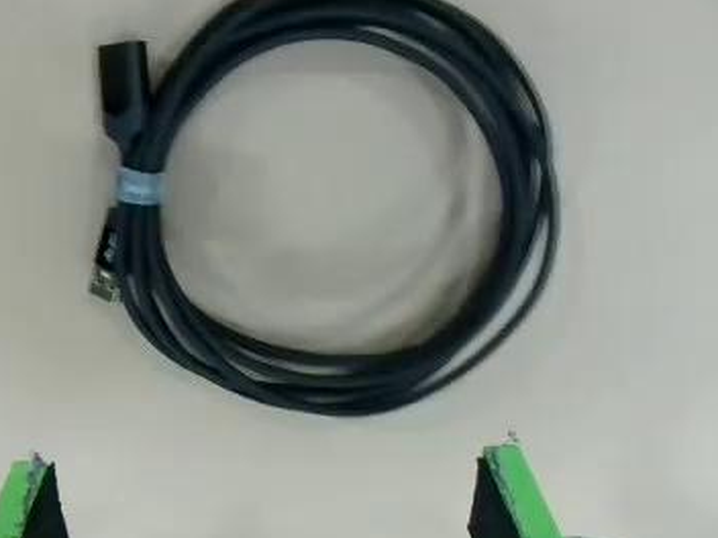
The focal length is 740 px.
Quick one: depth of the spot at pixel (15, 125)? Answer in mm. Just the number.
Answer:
239
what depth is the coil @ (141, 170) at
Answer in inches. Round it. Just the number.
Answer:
9
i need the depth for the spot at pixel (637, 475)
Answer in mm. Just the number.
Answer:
311
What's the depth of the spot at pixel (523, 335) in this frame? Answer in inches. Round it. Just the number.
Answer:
11
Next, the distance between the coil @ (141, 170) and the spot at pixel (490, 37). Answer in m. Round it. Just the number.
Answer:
0.13
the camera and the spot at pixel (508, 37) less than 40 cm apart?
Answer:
Yes.
